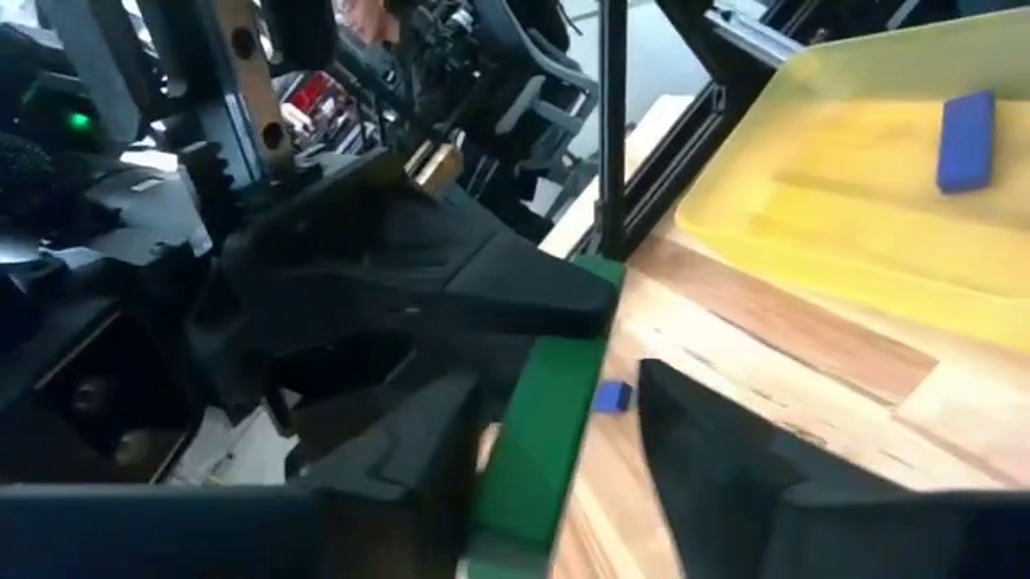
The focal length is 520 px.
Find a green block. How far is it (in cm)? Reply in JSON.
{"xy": [527, 475], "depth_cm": 8.5}
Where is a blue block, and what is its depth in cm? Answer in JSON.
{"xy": [968, 126], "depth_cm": 34.3}
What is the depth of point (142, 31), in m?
0.11
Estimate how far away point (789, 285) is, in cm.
39.2
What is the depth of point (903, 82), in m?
0.40
